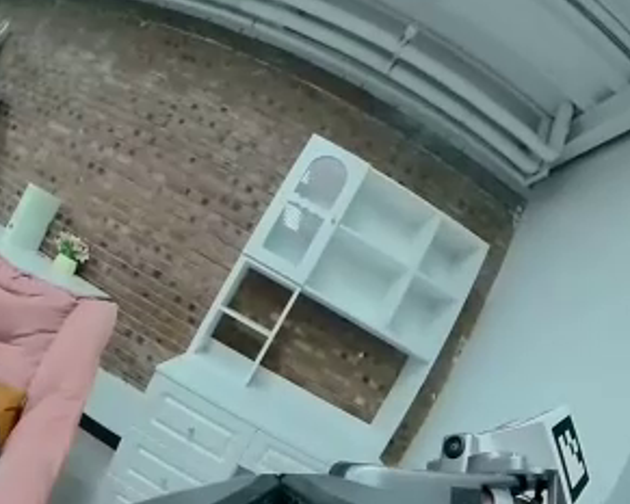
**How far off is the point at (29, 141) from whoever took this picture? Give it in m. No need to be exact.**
1.64

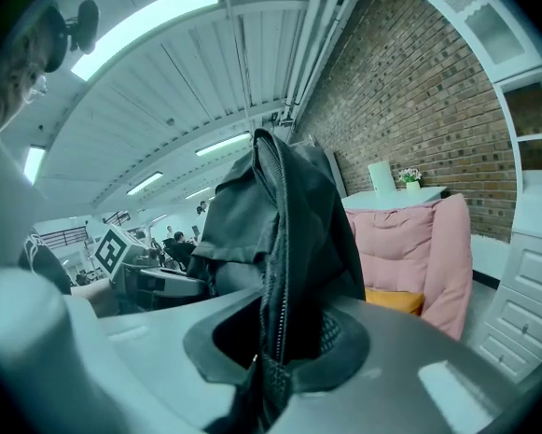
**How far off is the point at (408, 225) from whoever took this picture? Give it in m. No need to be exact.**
0.41

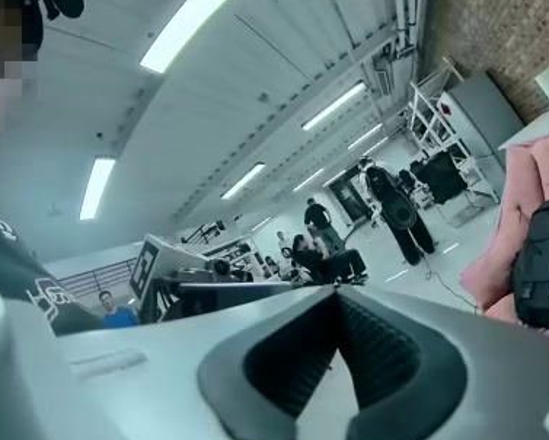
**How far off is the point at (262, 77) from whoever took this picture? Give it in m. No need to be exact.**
2.34

